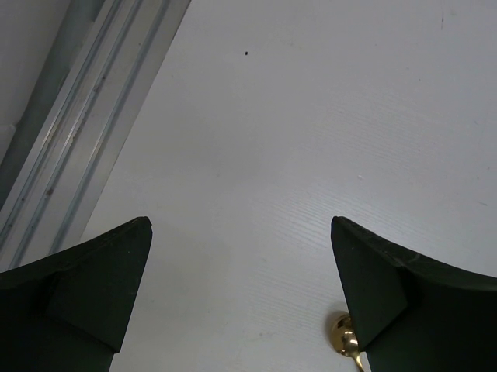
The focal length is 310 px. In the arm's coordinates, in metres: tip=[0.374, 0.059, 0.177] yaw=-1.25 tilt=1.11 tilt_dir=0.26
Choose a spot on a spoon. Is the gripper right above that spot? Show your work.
Spoon: pixel (340, 333)
Spot straight below the gripper: (226, 240)
Offset right in the image: about 0.110 m
Offset up in the image: about -0.090 m
Image right, in the arm's axes = (cos(yaw), sin(yaw)) = (cos(-1.25), sin(-1.25)) = (0.315, -0.949)
Image up, in the arm's axes = (-sin(yaw), cos(yaw)) = (0.949, 0.315)
Move = offset right * image right + offset up * image up = 0.110 * (0.315, -0.949) + (-0.090) * (0.949, 0.315) = (-0.051, -0.133) m
New position = tip + move = (0.374, 0.059) + (-0.051, -0.133) = (0.323, -0.074) m
Length of the move = sqrt((-0.051)^2 + (-0.133)^2) = 0.142 m
Lined up (within 0.02 m)? 0.142 >= 0.02, so no
